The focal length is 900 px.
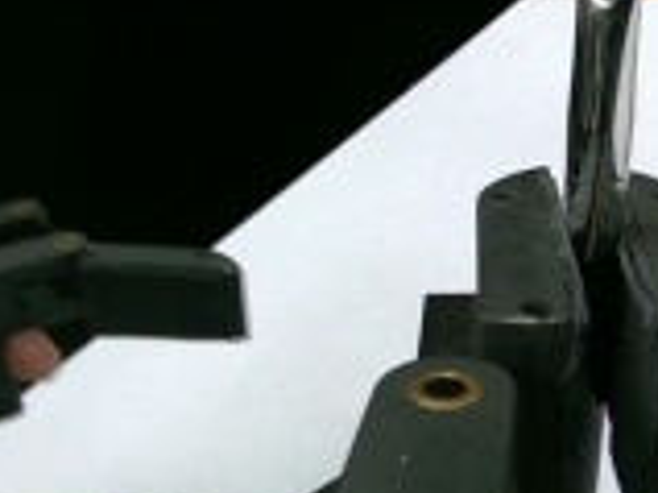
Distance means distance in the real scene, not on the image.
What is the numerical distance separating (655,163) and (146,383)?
0.875 feet

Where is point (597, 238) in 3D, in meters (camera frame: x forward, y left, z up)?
(0.092, -0.029, 0.001)

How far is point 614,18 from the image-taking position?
84mm

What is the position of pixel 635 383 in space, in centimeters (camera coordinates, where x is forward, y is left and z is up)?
(8.3, -2.9, -1.3)

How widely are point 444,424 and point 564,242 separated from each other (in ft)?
0.104

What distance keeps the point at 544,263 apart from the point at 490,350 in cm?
1.3

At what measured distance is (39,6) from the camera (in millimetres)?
1174

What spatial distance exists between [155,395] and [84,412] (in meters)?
0.044

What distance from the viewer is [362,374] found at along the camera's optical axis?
1.250 feet

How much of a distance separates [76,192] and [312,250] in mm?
817

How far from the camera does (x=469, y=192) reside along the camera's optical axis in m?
0.453

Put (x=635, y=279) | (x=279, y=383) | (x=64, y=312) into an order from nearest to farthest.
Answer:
(x=635, y=279) → (x=64, y=312) → (x=279, y=383)

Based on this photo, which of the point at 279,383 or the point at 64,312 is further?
the point at 279,383

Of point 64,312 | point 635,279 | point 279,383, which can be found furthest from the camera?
point 279,383

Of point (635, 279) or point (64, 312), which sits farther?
point (64, 312)

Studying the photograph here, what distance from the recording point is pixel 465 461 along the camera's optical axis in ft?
0.206

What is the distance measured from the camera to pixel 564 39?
53.9 cm

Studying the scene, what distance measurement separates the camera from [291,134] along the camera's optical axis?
138.4cm

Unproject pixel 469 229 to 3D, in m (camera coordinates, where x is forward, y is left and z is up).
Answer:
(0.425, -0.068, 0.008)

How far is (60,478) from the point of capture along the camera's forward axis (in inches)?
17.27

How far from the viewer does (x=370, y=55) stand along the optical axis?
1.433m
